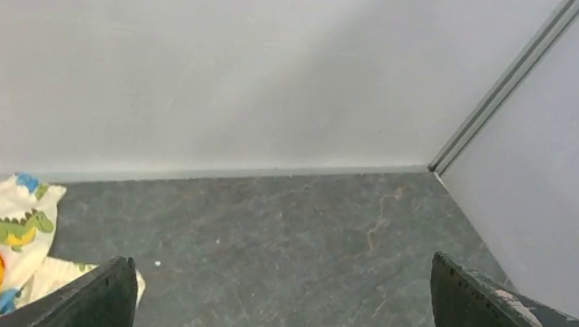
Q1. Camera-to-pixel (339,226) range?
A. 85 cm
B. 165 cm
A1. A. 85 cm

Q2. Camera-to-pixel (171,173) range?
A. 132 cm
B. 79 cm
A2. B. 79 cm

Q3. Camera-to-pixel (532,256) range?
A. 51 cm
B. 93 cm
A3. B. 93 cm

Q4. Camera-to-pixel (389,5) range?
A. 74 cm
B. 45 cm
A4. A. 74 cm

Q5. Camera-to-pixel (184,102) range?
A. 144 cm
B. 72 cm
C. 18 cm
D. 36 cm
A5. B. 72 cm

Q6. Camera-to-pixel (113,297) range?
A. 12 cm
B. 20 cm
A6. A. 12 cm

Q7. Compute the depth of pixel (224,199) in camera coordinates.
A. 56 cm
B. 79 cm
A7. B. 79 cm

